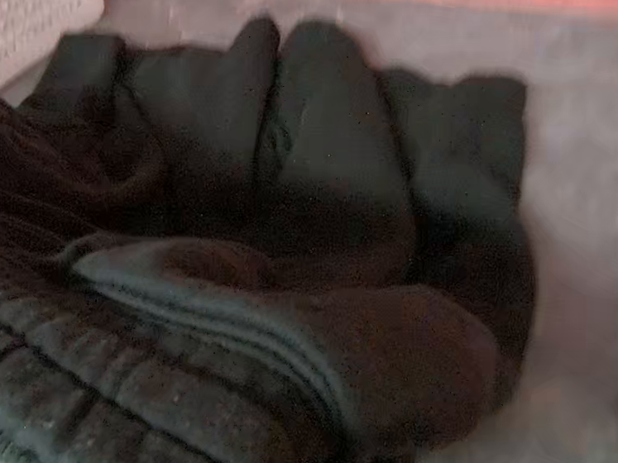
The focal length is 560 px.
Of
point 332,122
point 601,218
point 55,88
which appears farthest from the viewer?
point 55,88

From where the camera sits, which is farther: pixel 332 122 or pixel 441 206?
pixel 332 122

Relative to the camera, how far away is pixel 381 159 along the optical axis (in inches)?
15.59

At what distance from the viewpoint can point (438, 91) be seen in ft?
1.436

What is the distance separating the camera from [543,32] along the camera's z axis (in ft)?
1.505

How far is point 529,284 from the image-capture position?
1.099 ft

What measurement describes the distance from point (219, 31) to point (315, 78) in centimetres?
14.3

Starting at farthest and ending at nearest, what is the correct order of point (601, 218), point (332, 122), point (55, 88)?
point (55, 88) → point (332, 122) → point (601, 218)

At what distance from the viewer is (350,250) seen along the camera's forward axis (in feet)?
1.205

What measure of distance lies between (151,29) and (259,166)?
23.8 centimetres

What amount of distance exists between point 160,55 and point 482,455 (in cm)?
40.8

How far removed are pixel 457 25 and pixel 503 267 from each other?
23.0 centimetres

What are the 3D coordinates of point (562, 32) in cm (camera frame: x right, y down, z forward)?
(19.6, -14.7, 45.5)

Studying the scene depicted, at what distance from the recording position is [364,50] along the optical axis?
483mm

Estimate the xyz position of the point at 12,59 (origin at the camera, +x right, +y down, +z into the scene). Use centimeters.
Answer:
(-30.0, -16.3, 53.5)

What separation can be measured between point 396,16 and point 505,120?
5.96 inches

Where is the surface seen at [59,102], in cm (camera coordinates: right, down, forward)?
(-22.6, -11.0, 48.5)

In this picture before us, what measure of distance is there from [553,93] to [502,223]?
126mm

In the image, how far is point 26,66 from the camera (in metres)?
0.551

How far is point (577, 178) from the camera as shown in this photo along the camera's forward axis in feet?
1.253

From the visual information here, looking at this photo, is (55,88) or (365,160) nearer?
(365,160)

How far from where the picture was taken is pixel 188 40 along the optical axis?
0.538 m
